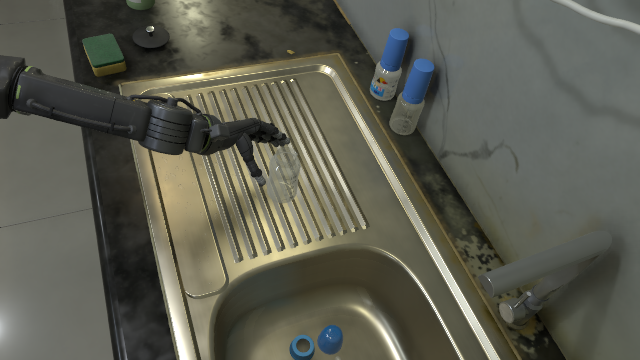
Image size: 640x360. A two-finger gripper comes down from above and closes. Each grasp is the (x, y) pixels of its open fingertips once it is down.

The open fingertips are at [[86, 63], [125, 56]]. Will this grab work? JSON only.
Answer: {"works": true}

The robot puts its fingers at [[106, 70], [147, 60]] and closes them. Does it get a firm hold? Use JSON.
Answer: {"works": false, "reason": "finger_hits_object"}

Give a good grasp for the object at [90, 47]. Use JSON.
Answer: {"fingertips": [[84, 62], [125, 54]]}

